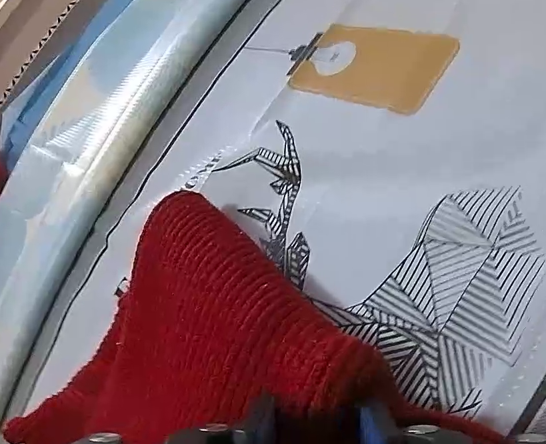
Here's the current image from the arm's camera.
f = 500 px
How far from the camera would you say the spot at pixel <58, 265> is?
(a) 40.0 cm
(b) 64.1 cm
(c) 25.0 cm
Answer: a
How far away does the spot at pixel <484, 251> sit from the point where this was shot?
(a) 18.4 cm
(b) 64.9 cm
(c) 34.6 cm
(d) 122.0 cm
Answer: a
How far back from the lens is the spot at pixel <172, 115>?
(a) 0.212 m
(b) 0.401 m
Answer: b
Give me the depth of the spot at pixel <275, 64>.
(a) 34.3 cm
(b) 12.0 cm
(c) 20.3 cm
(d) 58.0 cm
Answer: a
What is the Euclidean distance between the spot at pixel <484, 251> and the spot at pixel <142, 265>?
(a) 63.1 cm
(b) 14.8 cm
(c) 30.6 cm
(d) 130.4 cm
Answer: b
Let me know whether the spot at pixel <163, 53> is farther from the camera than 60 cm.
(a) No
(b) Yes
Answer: a
